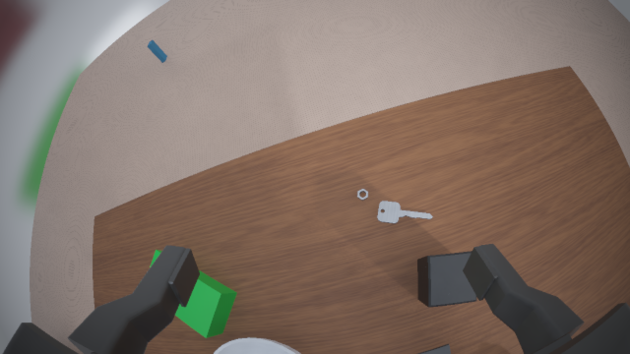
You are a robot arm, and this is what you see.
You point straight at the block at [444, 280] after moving 81 millimeters right and 64 millimeters down.
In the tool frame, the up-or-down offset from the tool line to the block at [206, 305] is 138 millimeters down.
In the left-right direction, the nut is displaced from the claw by 37 millimeters right.
